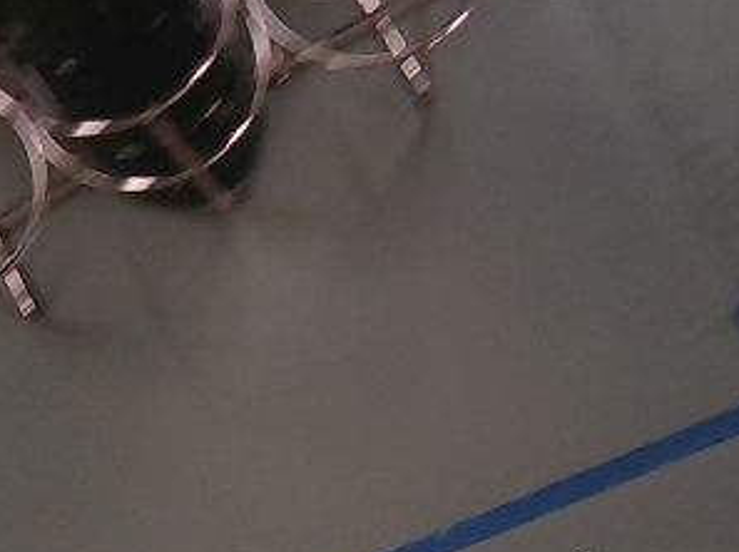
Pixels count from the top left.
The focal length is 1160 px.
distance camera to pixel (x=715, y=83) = 44.9cm.
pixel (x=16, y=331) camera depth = 44.1cm.
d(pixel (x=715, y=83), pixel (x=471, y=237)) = 10.6cm.
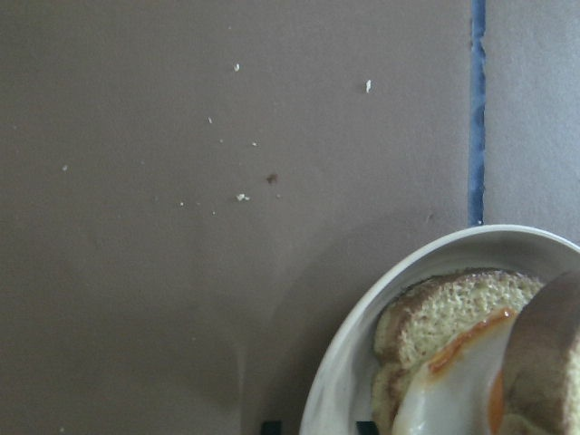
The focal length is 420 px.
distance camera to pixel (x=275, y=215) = 18.3cm.
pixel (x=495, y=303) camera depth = 18.0cm.
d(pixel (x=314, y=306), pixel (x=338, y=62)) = 11.4cm.
